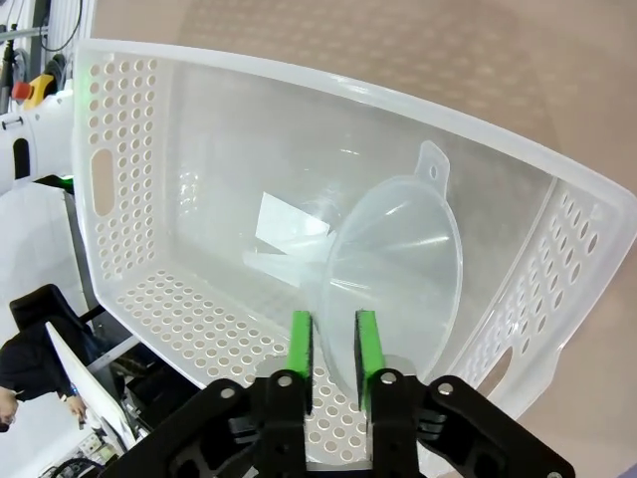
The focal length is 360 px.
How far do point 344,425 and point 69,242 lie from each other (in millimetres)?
2847

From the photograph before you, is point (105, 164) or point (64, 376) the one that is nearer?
point (105, 164)

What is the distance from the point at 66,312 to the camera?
1.517 meters

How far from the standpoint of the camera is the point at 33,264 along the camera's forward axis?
204.8 centimetres

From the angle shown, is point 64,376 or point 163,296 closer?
point 163,296

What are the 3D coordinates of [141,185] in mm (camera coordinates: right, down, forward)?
(-143, -47, 263)

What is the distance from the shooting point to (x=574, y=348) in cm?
16.6

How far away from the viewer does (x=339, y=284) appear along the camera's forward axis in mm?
221

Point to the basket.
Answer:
[300,85]

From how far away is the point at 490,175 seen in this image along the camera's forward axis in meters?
0.161

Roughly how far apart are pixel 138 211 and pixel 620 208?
305mm

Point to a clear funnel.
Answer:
(398, 258)

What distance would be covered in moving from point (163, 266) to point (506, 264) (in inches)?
11.01

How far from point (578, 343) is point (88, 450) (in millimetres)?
4605

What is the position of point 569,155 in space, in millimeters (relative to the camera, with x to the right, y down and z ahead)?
(116, -41, 137)

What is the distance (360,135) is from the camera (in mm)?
186

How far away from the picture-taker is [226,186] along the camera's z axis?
0.816 ft

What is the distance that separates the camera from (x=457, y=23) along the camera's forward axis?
13.8cm

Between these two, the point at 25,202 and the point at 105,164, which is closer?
the point at 105,164
